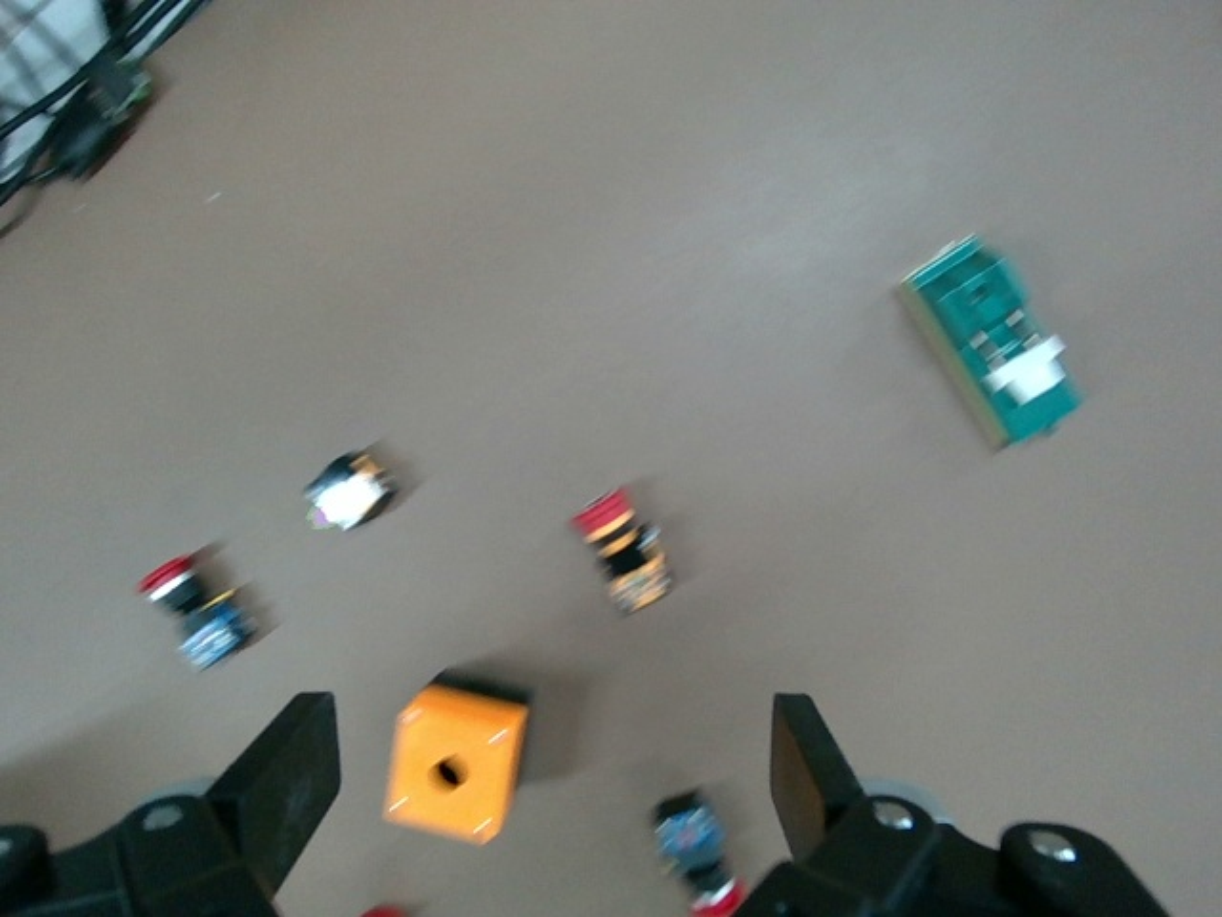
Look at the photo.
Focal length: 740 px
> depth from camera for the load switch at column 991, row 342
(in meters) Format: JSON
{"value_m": 0.428}
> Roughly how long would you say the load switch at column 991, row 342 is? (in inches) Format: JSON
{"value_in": 4.8}
